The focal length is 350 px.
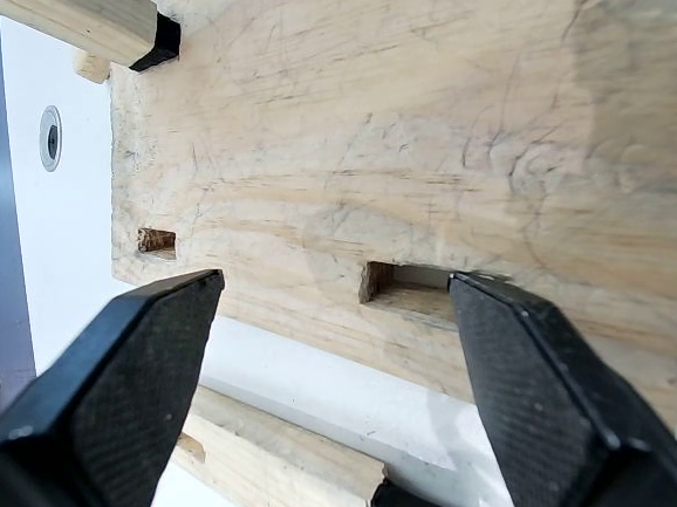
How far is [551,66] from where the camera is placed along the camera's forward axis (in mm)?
89

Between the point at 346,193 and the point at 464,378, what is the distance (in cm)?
6.3

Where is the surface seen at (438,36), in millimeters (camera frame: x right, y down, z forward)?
(27, -59, 98)

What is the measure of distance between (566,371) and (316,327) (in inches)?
3.05

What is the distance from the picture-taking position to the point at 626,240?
7.4 centimetres

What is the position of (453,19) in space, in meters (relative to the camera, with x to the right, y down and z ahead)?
(0.032, -0.065, 0.101)

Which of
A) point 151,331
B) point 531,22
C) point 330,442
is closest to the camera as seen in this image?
point 151,331

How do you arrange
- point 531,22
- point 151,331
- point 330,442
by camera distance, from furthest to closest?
point 330,442
point 531,22
point 151,331

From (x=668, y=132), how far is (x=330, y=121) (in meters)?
0.084

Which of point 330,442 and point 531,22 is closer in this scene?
point 531,22

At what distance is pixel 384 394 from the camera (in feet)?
0.412

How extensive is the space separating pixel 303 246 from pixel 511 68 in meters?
0.078

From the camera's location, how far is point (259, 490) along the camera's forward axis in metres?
0.146

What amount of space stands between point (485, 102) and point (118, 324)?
0.307ft

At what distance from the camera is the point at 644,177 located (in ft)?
0.247

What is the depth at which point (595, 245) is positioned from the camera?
0.251 feet

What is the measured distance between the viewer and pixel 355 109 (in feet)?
0.351

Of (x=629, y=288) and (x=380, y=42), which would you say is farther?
(x=380, y=42)

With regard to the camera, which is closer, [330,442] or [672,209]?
[672,209]

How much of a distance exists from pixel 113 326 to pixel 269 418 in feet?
0.363

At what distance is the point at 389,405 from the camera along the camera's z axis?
0.125m

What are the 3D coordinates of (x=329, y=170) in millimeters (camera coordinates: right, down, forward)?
(-3, -26, 113)

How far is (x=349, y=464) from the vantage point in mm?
128
